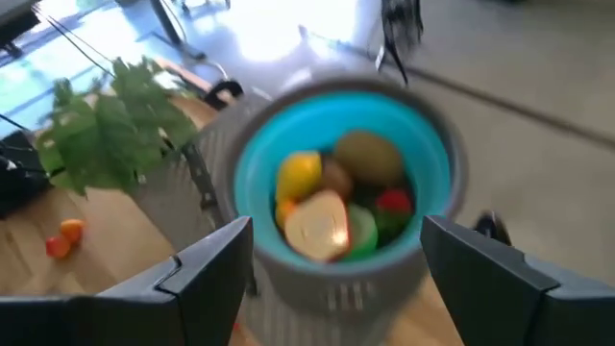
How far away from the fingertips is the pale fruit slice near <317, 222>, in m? The pale fruit slice near <317, 222> sits 0.138 meters from the gripper's fingertips.
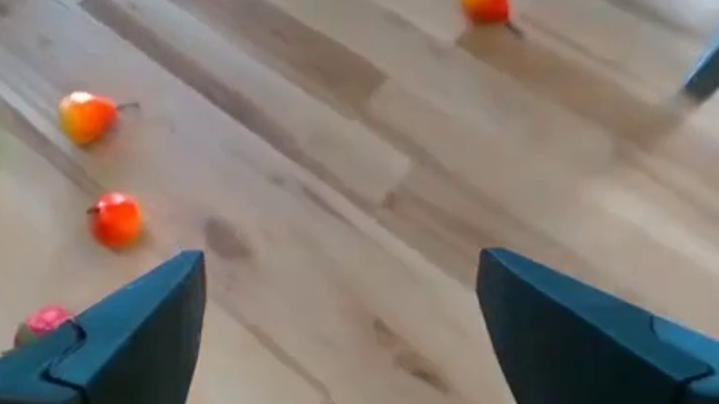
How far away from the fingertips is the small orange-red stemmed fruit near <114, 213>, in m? The small orange-red stemmed fruit near <114, 213> sits 0.231 meters from the gripper's fingertips.
